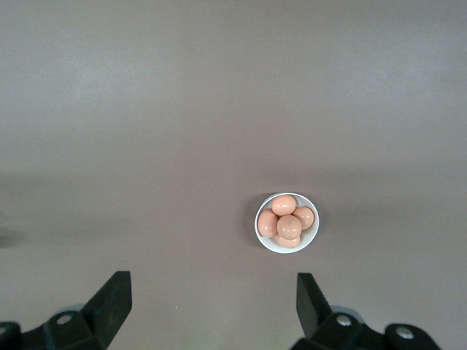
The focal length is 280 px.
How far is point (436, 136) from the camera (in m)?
0.531
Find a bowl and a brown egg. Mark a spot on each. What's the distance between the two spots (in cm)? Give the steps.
Bowl: pixel (309, 233), depth ≈ 52.9 cm
Brown egg: pixel (302, 213), depth ≈ 51.8 cm
Offset in the image plane ≈ 4.3 cm
Depth offset = 52.9 - 51.8 = 1.1 cm
Distance = √(offset in the image plane² + depth offset²) = √(4.3² + 1.1²) = 4.4 cm
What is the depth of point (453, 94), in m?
0.515
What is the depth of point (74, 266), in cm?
57.2
